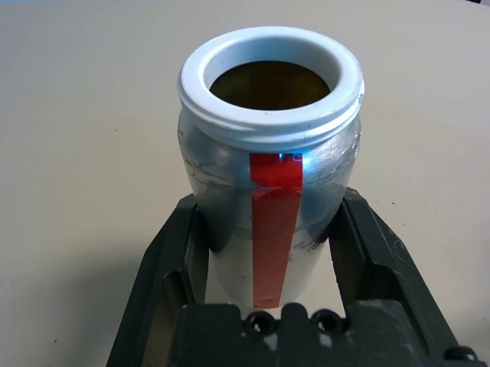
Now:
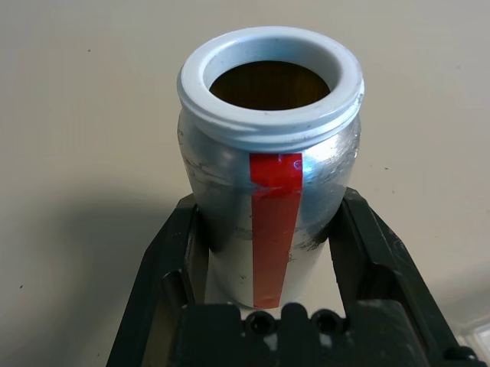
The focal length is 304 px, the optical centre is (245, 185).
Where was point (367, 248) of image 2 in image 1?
on the gripper
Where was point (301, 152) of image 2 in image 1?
moved
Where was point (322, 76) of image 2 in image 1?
on the gripper
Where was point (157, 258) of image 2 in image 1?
on the gripper
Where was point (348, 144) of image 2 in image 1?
on the gripper
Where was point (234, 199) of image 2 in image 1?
on the gripper
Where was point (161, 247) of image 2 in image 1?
on the gripper
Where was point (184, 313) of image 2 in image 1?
on the gripper
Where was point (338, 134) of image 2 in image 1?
on the gripper
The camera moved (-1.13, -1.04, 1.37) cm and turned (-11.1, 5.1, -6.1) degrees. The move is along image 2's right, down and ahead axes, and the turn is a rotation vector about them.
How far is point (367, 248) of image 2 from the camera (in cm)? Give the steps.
Same point in image 1: it moves with the camera, so can't triangulate
Depth ≈ 8.1 cm
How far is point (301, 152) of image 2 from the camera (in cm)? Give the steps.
Same point in image 1: it moved, so can't triangulate
Depth ≈ 6.9 cm
